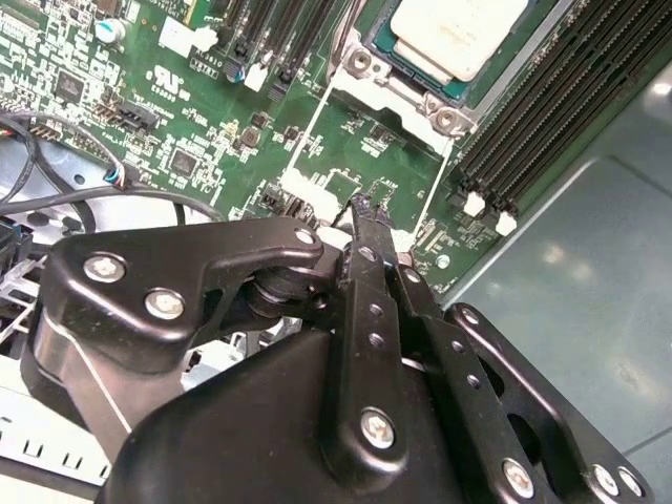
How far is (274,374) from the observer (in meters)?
0.07

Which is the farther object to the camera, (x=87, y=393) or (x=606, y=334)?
(x=606, y=334)

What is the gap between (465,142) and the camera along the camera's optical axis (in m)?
0.20

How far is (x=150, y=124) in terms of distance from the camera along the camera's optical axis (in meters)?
0.20

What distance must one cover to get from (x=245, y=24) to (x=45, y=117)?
0.11 meters

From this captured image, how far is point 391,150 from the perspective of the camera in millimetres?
201

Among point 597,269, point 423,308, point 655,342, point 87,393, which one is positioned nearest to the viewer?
point 87,393

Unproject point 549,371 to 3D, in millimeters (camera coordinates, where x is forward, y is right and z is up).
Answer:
(161, 84, -47)

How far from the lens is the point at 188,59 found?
181mm

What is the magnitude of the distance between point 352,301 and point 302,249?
0.077 feet

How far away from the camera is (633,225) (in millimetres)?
159

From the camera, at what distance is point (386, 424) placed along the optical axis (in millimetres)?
64

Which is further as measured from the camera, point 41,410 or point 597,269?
point 41,410

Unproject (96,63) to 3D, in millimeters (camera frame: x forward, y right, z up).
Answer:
(183, -106, 83)

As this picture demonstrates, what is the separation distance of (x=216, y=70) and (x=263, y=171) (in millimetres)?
50

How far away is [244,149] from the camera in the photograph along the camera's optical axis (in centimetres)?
20.3

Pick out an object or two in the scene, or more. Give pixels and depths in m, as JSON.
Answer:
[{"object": "silver cpu cover", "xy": [399, 97], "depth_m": 0.180}]

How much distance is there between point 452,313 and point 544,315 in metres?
0.08
